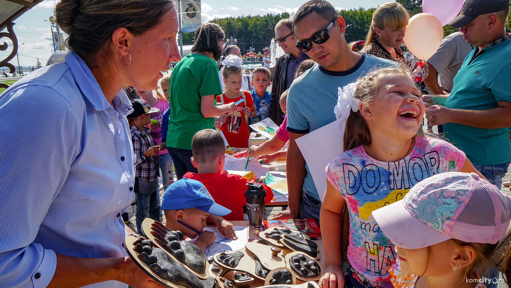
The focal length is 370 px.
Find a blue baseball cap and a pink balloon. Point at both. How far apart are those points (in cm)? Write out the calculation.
Blue baseball cap: at (191, 198), depth: about 137.0 cm
Pink balloon: at (423, 35), depth: about 192.5 cm
Gap in the image plane: about 135.7 cm
Depth gap = 192.5 - 137.0 = 55.5 cm
Total distance = sqrt(gap in the image plane^2 + depth gap^2) = sqrt(135.7^2 + 55.5^2) = 146.6 cm
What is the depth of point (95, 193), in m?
0.82
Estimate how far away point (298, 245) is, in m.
1.26
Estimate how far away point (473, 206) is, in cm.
77.4
